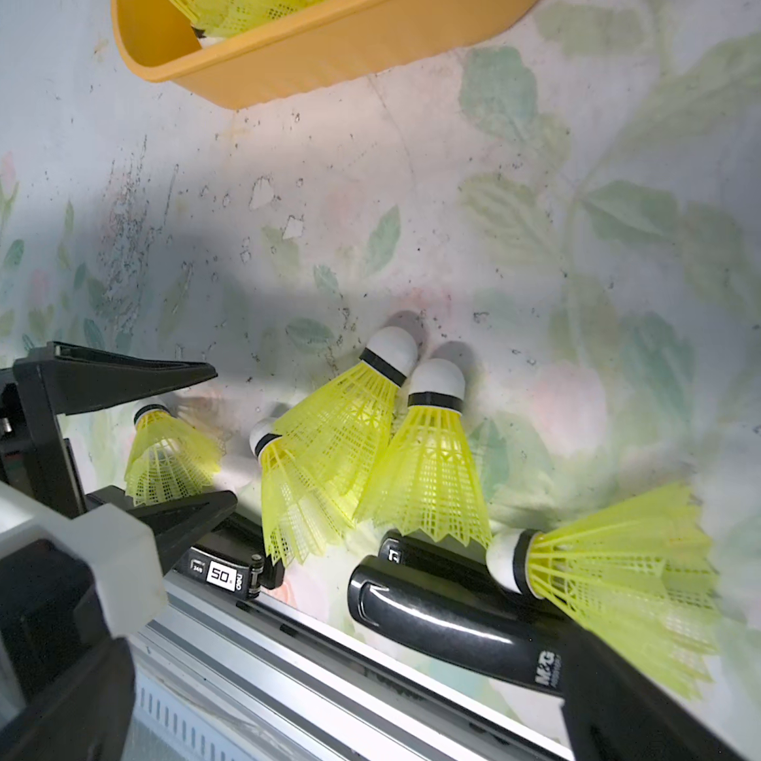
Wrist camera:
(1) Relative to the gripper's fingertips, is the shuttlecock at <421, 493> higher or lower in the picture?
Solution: Higher.
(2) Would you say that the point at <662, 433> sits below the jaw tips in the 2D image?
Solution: No.
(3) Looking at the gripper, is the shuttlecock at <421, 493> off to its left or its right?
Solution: Right.
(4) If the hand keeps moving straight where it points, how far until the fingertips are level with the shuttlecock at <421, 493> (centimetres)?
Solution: 10.2 centimeters.
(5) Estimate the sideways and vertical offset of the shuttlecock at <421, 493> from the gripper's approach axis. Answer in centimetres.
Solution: Right 3.9 centimeters, down 3.9 centimeters.
